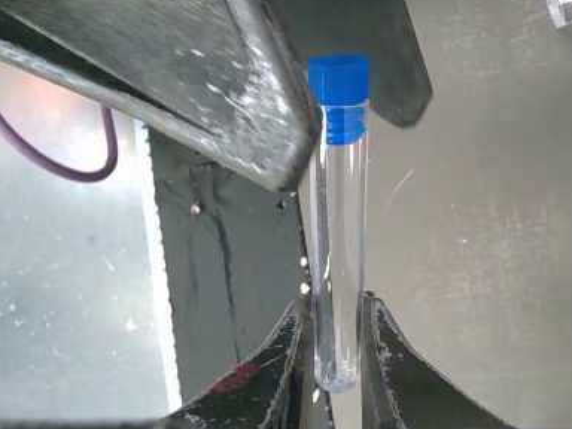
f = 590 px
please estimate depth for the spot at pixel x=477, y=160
0.319m
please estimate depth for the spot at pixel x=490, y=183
0.315m
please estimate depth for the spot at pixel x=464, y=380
0.318m
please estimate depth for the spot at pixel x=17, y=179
0.524m
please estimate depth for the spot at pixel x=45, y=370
0.495m
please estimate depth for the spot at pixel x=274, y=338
0.113m
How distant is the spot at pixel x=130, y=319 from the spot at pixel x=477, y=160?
0.279m
